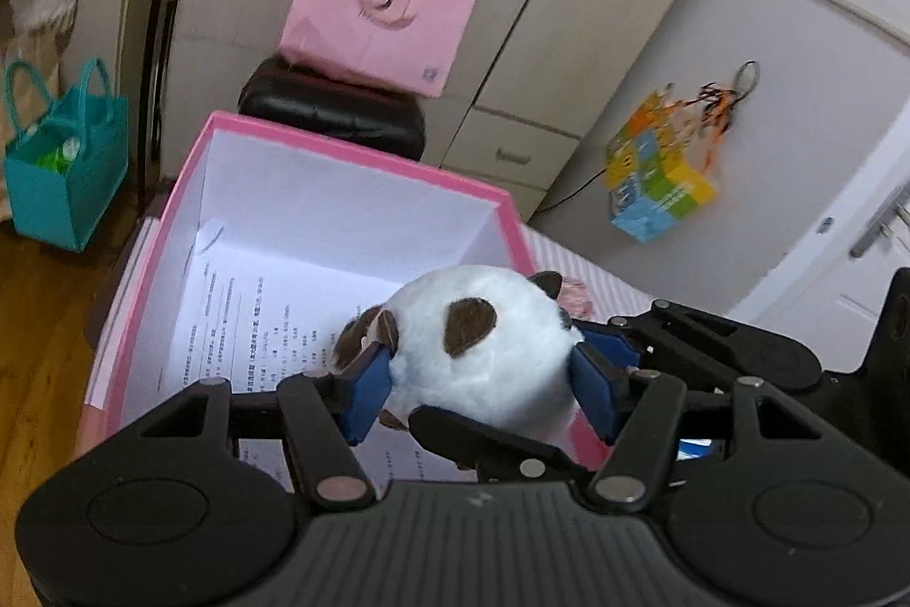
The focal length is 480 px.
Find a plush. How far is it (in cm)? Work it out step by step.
Position in the image: (481, 340)
Opposite edges: (452, 410), (465, 265)
Size in pixels = sqrt((465 - 452)**2 + (410 - 265)**2) = 146 px
True size ~ 4.7 cm
Depth = focal length * true size / size in pixels = 480 * 4.7 / 146 = 15.5 cm
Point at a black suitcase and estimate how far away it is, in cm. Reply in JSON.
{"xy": [294, 96], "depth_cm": 74.8}
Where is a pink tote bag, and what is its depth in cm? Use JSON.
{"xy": [378, 13], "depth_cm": 75.0}
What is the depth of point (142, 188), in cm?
80.4
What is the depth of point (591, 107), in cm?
117.1
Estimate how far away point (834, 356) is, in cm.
97.5
